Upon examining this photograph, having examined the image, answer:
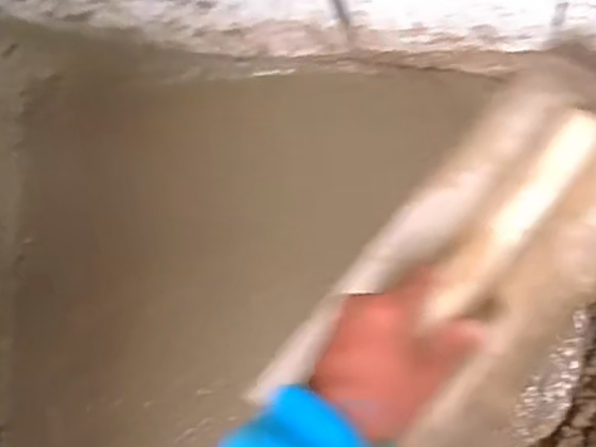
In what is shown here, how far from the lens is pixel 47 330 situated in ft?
2.15

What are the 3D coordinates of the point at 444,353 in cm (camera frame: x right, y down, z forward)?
(9.2, 8.1, 43.3)

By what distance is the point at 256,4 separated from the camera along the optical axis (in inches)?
22.11

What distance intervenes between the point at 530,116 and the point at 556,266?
112 mm

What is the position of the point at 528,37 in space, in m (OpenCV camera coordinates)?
(0.184, -0.147, 0.560)

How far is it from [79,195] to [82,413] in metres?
0.18

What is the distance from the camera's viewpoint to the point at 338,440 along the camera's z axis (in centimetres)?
38.1

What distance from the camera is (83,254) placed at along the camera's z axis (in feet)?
2.18

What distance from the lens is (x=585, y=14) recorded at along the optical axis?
523 millimetres

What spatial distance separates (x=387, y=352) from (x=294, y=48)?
0.30 m

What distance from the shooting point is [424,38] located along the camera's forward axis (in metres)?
0.59

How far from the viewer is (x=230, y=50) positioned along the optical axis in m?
0.64

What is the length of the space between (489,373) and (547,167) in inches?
5.76

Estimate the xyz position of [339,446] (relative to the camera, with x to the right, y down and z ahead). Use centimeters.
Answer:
(2.3, 12.0, 37.9)

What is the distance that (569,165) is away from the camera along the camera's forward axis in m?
0.47

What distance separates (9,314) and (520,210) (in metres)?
0.43

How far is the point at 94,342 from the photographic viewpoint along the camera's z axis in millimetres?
659
